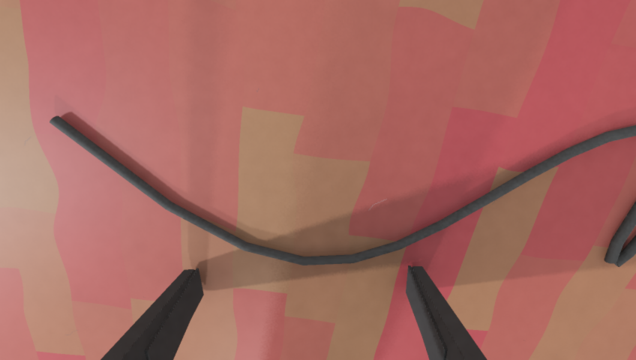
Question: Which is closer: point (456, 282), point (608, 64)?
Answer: point (608, 64)

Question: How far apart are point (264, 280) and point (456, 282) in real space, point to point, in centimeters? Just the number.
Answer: 8.2

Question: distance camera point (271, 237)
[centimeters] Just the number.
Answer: 12.2

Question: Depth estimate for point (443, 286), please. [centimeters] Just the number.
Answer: 12.9

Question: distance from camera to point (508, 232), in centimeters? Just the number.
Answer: 11.9

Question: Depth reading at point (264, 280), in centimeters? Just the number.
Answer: 13.0

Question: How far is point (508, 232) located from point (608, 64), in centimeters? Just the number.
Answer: 6.5

